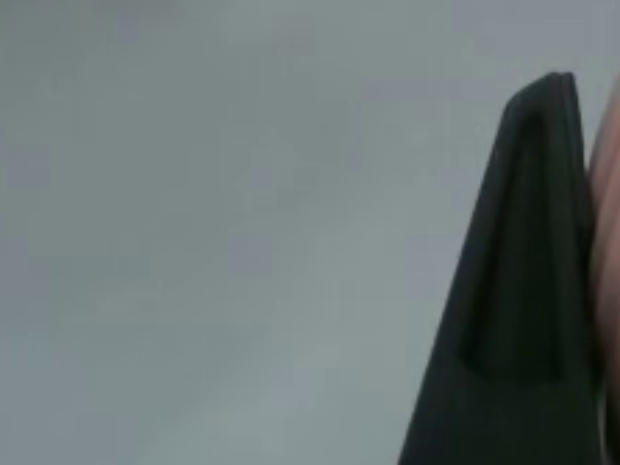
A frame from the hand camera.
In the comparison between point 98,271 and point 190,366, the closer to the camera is point 98,271.
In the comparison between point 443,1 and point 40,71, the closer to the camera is point 40,71.
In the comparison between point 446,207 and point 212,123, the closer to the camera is point 212,123.
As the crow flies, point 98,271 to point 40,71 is 6.7 cm.
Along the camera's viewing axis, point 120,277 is 28.0 cm out.
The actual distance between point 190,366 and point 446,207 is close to 10.2 cm.
